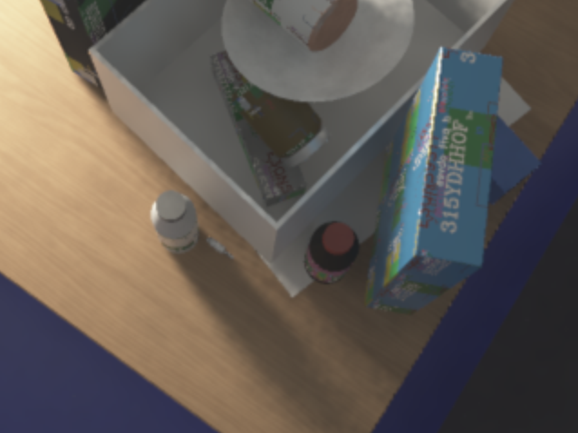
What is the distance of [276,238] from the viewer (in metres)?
0.848

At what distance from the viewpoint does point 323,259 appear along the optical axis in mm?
880

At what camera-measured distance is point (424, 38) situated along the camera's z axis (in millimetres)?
1049

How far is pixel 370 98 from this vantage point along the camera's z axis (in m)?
1.026

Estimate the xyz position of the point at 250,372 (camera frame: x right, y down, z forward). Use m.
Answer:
(-0.041, 0.168, 0.946)

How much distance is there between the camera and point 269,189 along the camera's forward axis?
0.954m

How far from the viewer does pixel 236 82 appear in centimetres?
98.2

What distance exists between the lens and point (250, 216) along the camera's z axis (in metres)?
0.854

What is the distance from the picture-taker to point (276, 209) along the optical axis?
0.987 m

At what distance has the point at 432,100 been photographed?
73.0 cm

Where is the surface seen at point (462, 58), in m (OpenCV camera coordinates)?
(0.149, -0.135, 0.728)
